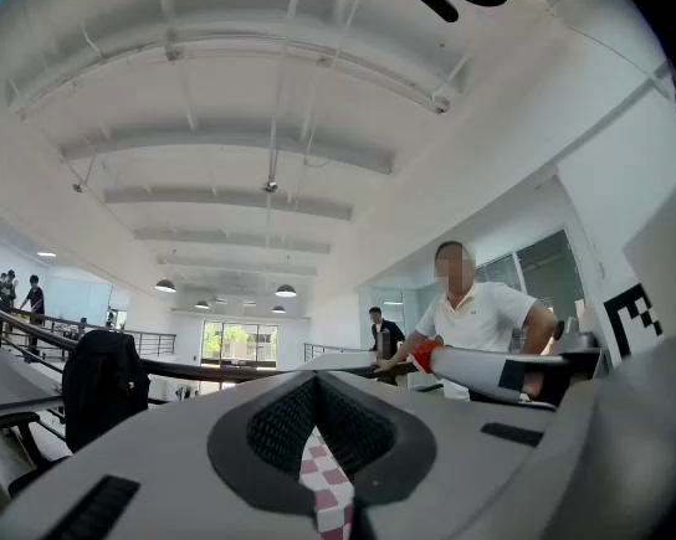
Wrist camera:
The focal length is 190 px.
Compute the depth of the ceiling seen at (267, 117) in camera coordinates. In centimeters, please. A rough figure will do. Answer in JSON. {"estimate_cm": 187}
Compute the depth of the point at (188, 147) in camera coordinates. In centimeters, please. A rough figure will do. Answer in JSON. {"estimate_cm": 178}
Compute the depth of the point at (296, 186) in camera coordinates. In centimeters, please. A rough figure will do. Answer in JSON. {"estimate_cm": 312}
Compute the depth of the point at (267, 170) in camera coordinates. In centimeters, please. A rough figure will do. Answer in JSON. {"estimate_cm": 275}
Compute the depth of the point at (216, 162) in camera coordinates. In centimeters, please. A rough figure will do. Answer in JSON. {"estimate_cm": 238}
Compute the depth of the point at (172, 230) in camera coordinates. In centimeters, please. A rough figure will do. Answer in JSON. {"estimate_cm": 365}
